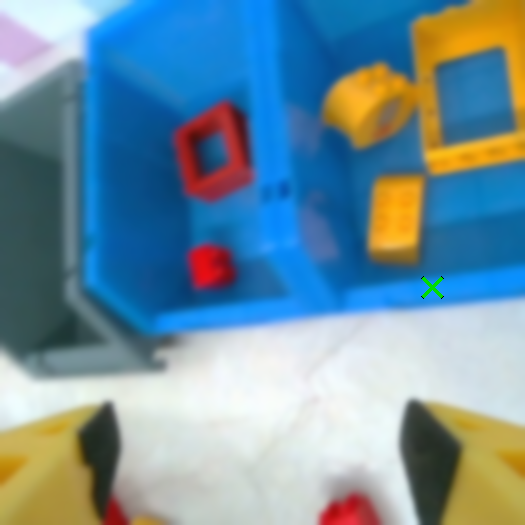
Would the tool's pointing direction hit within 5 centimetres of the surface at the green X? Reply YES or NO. NO
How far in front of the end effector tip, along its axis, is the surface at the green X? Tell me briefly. Something like 14 centimetres.
